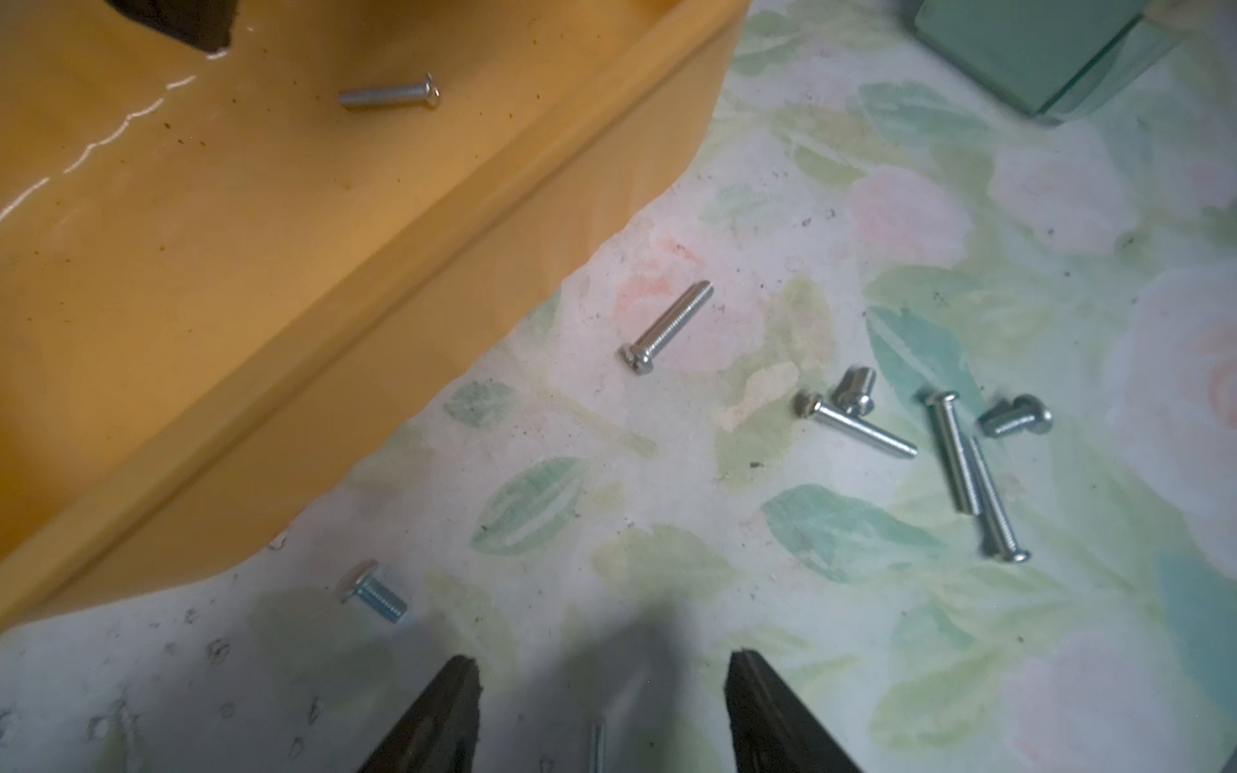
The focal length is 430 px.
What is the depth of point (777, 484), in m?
0.12
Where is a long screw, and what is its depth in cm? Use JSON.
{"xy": [638, 352], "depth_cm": 12.4}
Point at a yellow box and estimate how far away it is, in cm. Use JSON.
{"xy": [268, 259], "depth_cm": 13.4}
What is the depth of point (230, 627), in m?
0.12
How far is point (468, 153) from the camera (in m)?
0.14
